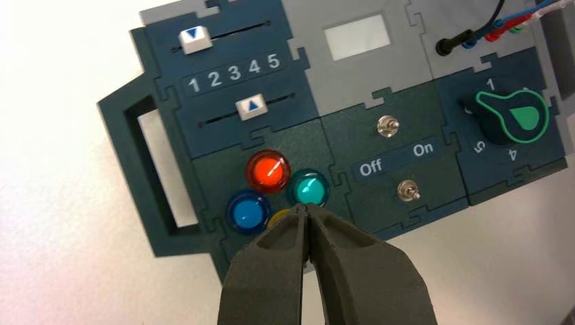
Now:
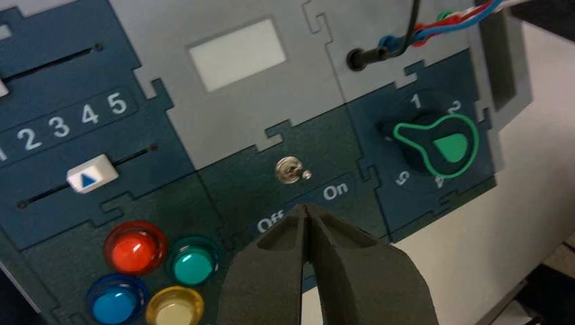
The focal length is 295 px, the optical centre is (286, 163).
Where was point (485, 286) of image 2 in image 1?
out of view
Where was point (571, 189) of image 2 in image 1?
out of view
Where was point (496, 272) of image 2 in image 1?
out of view
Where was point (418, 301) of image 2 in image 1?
on the gripper
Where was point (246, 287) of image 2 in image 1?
on the gripper
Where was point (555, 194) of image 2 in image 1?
out of view
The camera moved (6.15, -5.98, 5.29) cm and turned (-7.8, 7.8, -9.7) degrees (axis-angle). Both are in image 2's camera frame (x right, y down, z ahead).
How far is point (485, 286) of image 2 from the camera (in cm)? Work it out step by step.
Same point in image 1: out of view, so can't triangulate
Depth by eye ~ 34.6 cm
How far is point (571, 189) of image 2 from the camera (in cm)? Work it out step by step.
Same point in image 1: out of view, so can't triangulate
Depth by eye ~ 33.9 cm
